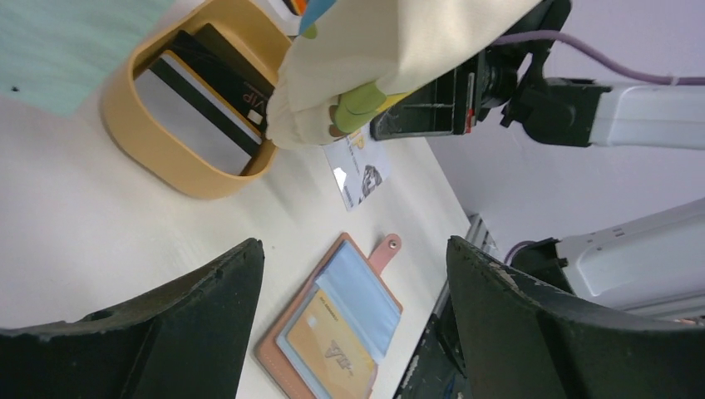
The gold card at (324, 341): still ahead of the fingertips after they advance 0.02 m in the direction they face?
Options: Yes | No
No
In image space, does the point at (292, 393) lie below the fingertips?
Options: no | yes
yes
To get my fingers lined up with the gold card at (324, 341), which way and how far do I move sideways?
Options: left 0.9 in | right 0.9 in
left 0.9 in
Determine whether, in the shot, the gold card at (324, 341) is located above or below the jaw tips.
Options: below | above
below
